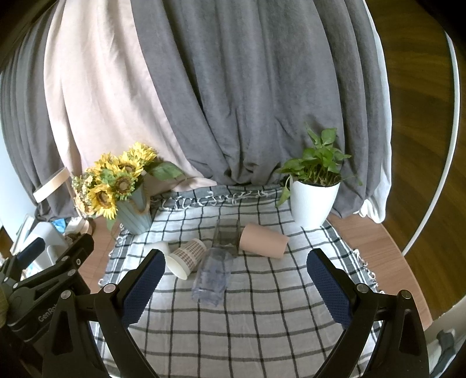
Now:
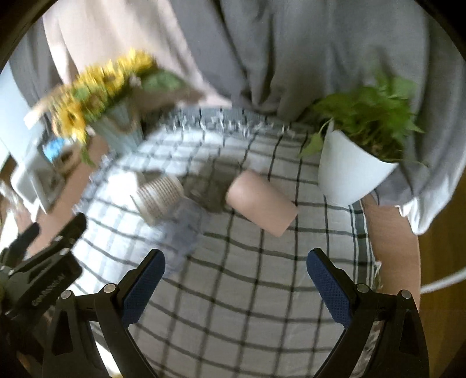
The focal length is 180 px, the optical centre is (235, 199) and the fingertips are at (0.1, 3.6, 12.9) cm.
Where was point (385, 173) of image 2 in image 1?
[334, 194]
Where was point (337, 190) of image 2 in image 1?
[308, 219]
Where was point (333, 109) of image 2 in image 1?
[290, 169]
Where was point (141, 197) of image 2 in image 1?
[178, 258]
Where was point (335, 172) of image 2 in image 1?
[303, 207]
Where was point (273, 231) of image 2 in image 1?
[276, 255]
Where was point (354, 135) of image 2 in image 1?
[307, 180]
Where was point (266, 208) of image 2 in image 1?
[267, 242]
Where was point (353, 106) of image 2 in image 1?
[301, 163]
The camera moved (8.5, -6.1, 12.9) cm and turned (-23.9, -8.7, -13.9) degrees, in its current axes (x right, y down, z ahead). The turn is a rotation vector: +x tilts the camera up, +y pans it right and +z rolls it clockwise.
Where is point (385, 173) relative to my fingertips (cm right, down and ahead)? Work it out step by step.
In image 1: (334, 194)
Lens distortion: too large to triangulate
Depth by eye ~ 20.6 cm
Right of the camera ~ 23.5 cm
Down from the camera ~ -4.1 cm
From the fingertips = (right, down, depth) - fingertips = (23.5, -4.1, 20.6) - (0.1, 3.6, 12.9) = (23.4, -7.7, 7.7) cm
Between the fingers? no
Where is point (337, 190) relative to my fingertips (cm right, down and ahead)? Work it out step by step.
In image 1: (308, 219)
Lens distortion: too large to triangulate
Depth by eye ~ 29.2 cm
Right of the camera ~ 18.7 cm
Down from the camera ~ -1.7 cm
From the fingertips = (right, down, depth) - fingertips = (18.7, -1.7, 29.2) - (0.1, 3.6, 12.9) = (18.6, -5.3, 16.3) cm
Between the fingers? no
